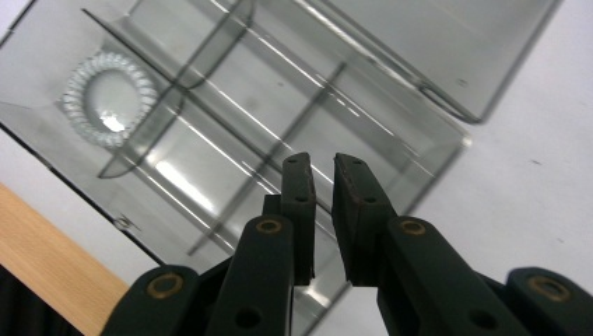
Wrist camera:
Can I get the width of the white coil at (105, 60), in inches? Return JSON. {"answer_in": 1.9}
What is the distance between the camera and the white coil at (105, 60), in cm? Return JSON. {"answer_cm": 17.1}
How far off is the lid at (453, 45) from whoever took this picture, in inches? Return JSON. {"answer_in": 6.5}
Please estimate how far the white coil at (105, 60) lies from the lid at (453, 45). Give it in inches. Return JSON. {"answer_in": 7.6}
